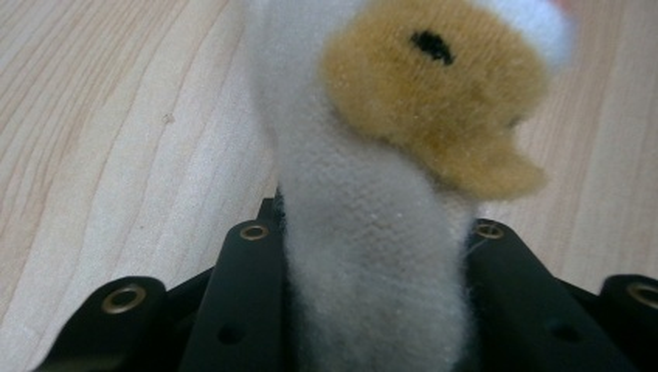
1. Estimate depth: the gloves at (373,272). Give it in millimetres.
64
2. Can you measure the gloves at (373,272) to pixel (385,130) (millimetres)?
27
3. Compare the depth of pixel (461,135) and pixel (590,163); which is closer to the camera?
pixel (461,135)
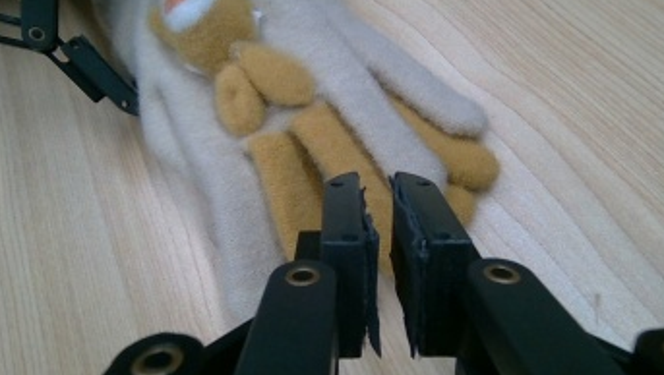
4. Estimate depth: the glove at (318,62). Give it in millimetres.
162
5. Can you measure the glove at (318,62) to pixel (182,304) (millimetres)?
102
